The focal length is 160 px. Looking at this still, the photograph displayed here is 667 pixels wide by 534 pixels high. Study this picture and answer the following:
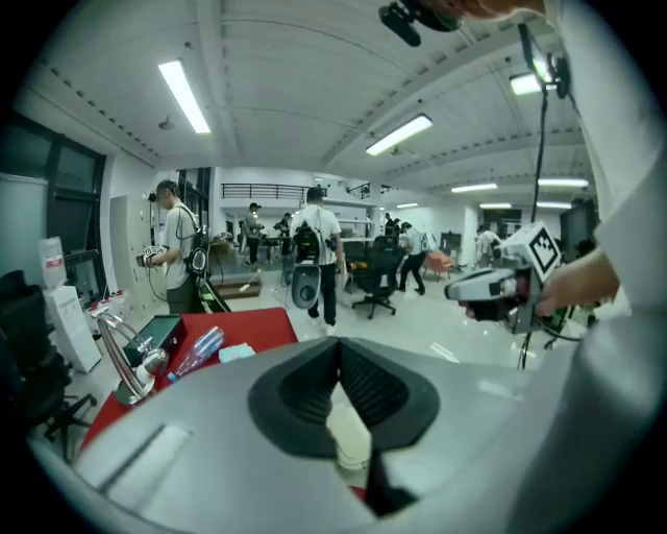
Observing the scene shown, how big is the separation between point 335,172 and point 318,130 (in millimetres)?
1517

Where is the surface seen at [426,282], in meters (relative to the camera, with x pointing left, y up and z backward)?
(-2.365, -0.583, -3.628)

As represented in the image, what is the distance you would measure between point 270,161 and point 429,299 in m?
4.367

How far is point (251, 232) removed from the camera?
356.2cm

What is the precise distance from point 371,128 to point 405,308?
9.396 ft

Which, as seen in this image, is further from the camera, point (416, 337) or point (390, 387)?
point (416, 337)

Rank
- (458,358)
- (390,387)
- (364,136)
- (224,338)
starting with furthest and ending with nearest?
(364,136), (458,358), (224,338), (390,387)

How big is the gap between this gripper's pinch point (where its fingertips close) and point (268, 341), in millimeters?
559

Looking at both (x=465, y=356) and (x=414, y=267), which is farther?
(x=414, y=267)

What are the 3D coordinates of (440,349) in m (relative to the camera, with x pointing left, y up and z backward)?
(-1.157, -0.987, -1.371)

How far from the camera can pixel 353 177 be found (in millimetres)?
3914

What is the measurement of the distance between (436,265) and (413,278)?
0.792 m

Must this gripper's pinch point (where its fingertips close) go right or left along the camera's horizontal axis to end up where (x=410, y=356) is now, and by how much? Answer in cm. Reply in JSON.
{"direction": "right", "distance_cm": 3.3}

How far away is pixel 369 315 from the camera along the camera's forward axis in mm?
2122

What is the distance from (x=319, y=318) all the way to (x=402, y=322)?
45.39 inches

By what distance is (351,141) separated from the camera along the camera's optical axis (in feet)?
7.751

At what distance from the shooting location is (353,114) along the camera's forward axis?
1783 millimetres

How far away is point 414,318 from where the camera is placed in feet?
6.721

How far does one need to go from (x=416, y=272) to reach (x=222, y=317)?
312.0cm

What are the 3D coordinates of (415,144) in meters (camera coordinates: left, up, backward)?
(-1.559, 2.201, -2.403)

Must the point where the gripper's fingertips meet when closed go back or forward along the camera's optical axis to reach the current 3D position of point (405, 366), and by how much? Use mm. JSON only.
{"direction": "back", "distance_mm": 48}

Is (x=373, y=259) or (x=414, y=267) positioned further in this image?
(x=414, y=267)

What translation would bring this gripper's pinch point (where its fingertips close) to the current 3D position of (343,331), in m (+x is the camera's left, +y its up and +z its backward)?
(-0.109, -0.825, -1.699)

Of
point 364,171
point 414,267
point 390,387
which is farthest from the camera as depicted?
point 364,171

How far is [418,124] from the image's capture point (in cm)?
141.6

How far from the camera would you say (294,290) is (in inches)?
59.45

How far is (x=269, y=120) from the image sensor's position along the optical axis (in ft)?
5.982
